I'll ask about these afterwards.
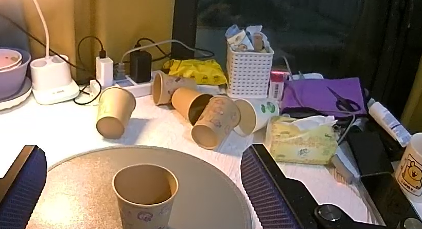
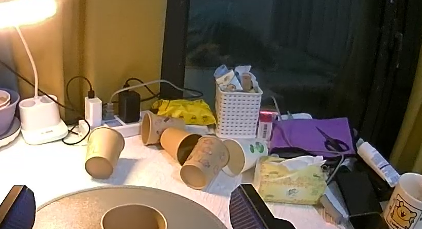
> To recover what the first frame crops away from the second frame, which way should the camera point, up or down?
up
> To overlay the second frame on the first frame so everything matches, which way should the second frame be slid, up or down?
up
